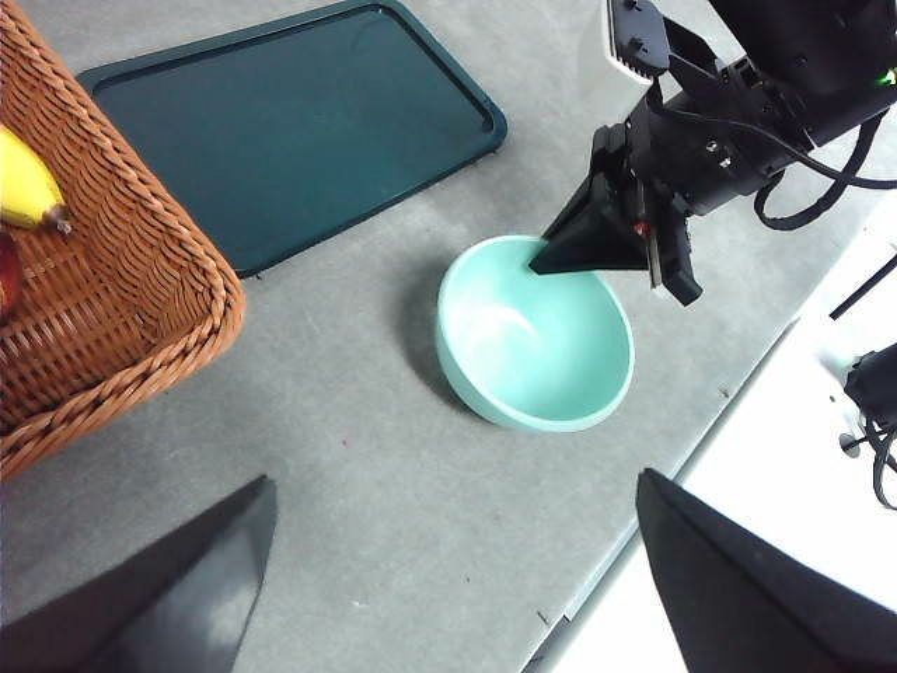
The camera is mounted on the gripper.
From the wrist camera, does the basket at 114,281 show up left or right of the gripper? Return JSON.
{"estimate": "left"}
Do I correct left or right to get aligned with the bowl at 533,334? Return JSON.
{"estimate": "right"}
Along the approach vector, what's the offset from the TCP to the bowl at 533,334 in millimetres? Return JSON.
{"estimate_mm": 293}
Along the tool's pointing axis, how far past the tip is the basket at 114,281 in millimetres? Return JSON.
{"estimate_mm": 211}
